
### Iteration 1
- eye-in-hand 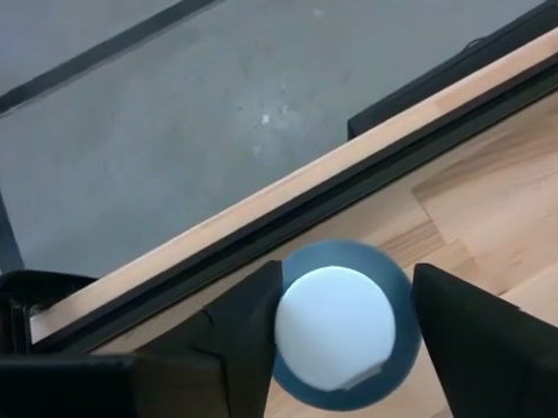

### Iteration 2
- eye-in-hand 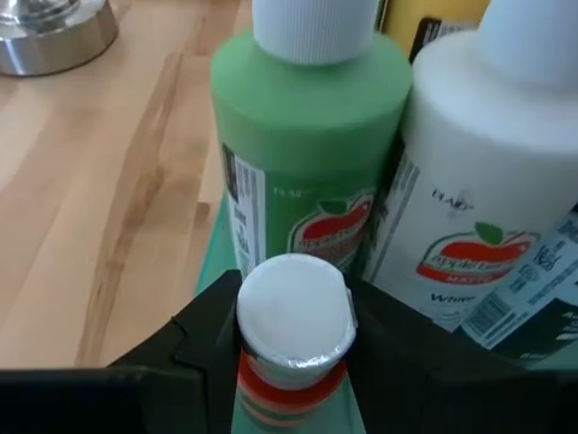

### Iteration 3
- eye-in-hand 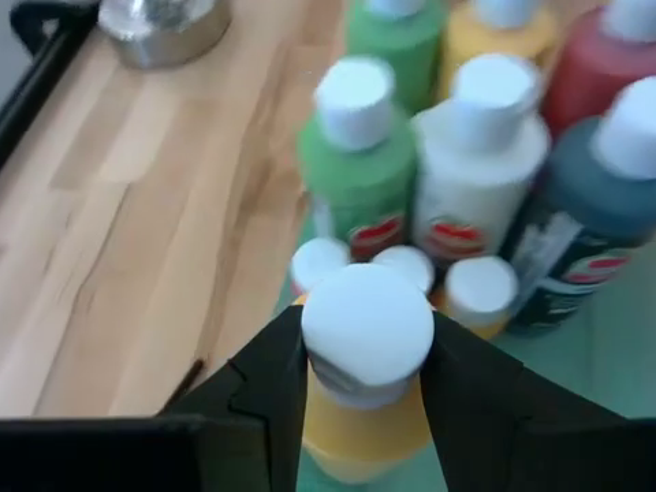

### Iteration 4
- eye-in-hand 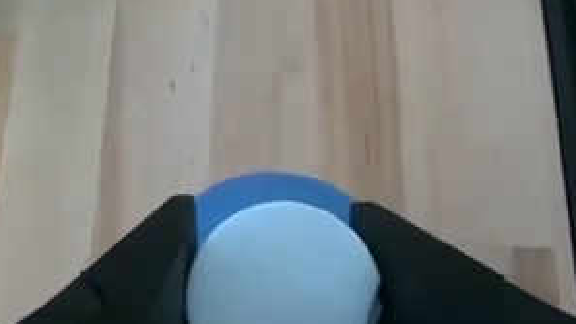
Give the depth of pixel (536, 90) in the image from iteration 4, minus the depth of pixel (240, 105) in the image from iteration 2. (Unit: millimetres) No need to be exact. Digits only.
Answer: 186
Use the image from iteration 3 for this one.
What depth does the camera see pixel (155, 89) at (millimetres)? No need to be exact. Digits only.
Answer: 416
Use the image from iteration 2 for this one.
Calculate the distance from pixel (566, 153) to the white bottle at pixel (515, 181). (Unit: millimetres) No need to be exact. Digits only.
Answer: 10
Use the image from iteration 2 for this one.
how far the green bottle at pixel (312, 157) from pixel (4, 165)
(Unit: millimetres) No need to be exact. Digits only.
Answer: 265
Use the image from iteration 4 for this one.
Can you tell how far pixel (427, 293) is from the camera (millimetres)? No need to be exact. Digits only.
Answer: 78
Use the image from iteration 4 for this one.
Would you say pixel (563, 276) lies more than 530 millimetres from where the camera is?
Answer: No
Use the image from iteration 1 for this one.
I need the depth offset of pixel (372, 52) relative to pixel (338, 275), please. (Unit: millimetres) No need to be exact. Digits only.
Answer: 1116
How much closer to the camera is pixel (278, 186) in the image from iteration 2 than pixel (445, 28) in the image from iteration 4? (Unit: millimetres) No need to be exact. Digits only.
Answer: 180
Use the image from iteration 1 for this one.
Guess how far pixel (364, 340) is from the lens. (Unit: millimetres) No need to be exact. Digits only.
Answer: 82
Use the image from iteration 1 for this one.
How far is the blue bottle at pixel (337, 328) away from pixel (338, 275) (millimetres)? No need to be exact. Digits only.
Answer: 12
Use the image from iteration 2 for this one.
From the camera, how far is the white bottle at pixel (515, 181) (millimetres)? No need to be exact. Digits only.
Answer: 89
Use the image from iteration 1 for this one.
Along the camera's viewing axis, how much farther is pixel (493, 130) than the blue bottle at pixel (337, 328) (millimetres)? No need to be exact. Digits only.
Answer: 164
